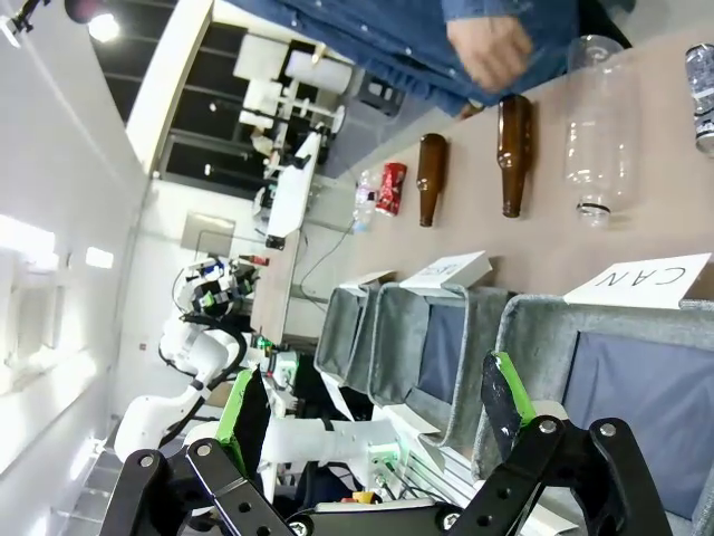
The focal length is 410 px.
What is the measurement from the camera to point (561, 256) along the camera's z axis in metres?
0.461

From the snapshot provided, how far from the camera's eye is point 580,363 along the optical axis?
397 mm

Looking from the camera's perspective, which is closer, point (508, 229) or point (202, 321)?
point (508, 229)

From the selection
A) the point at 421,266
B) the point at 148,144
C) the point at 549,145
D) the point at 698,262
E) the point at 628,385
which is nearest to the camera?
the point at 698,262

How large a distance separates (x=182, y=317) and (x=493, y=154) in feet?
2.494

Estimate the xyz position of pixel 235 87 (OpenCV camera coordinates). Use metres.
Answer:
(-1.398, -2.370, 4.516)

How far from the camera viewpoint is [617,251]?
0.379 metres

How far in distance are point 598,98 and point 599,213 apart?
149 mm

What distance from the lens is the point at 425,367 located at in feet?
2.225

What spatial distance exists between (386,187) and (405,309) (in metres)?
0.349

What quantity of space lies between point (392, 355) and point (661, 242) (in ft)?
1.577

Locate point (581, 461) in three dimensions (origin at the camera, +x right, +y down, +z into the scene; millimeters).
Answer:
(60, 47, 86)

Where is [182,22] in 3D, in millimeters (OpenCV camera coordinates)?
(-2038, -3136, 3988)

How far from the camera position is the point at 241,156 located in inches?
188.16

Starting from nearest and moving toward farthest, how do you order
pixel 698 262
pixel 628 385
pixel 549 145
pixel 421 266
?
pixel 698 262, pixel 628 385, pixel 549 145, pixel 421 266

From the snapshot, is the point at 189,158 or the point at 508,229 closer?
the point at 508,229

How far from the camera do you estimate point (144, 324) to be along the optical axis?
4.645 m

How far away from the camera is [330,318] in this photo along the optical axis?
0.875 meters

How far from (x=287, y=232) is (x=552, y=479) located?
2087 millimetres

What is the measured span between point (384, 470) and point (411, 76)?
86.8 cm

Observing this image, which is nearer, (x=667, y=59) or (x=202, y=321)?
(x=667, y=59)

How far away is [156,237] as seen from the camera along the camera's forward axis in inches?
185.42

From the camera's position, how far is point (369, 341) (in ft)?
2.402
